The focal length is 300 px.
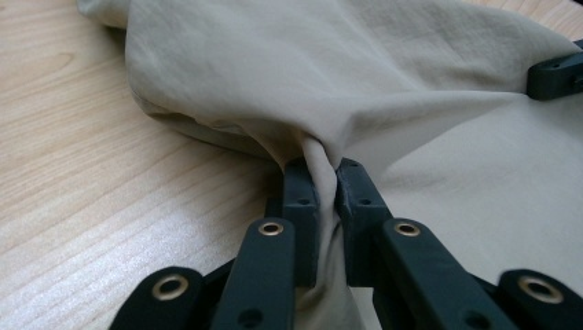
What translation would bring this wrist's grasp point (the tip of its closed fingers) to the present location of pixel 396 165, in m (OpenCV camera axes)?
(0.034, -0.007, 0.011)

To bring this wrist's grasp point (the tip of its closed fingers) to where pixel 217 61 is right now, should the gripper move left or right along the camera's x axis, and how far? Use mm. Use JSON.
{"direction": "left", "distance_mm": 36}

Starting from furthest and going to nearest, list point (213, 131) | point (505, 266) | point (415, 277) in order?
point (213, 131) > point (505, 266) > point (415, 277)

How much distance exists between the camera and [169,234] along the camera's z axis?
12.9 cm

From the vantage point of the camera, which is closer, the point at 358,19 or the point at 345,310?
the point at 345,310

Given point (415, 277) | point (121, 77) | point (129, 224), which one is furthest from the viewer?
point (121, 77)

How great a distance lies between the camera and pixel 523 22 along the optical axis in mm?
170

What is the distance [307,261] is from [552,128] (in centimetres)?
18.1

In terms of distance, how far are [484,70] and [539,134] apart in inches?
1.87

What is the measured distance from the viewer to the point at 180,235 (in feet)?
0.425

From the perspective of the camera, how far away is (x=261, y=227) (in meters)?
0.072

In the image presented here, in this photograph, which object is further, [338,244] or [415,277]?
[338,244]

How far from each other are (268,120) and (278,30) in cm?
7.0

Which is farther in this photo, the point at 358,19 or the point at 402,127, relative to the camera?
the point at 358,19

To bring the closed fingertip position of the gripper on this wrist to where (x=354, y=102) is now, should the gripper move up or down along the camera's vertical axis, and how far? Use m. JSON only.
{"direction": "up", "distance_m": 0.032}

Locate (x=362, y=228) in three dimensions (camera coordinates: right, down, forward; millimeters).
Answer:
(18, 16, 77)

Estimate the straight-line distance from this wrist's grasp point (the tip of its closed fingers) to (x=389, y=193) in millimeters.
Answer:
29

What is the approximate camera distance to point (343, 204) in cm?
8.5

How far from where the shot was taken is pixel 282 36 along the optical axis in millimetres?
144

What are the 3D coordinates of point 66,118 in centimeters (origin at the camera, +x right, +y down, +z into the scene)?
(-11.6, -2.4, 15.2)

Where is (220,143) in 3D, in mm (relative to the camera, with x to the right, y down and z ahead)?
(-37, -11, 157)

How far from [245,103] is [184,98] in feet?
0.080

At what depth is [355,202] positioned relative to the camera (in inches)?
3.10

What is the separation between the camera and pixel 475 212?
0.119 meters

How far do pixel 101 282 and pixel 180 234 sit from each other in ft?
0.109

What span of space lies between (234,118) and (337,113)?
37 mm

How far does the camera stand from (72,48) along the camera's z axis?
0.595ft
